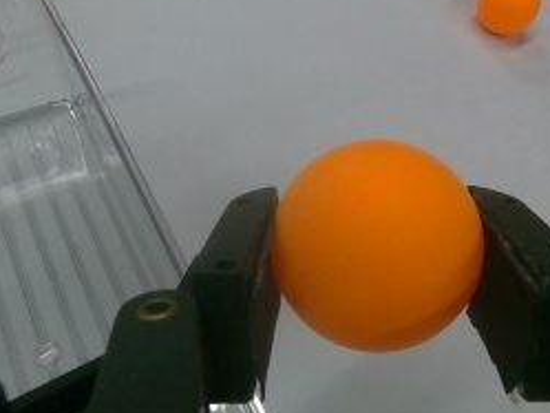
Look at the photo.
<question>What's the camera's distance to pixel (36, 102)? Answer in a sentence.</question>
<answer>Measured from the camera, pixel (36, 102) is 25.1 centimetres away.</answer>
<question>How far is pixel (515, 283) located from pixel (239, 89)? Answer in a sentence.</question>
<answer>The distance from pixel (515, 283) to pixel (239, 89) is 21.8 centimetres.</answer>
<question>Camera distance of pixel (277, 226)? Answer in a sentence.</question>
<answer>The distance from the camera to pixel (277, 226) is 8.5 centimetres.</answer>
